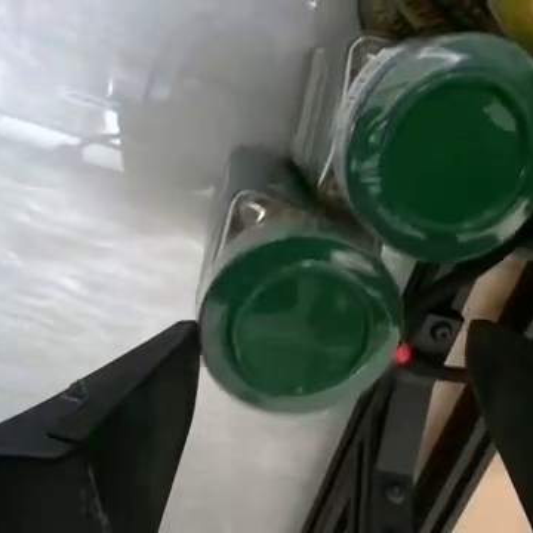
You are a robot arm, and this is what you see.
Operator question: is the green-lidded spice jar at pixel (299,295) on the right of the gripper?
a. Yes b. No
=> b. No
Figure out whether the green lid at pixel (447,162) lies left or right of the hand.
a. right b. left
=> a. right
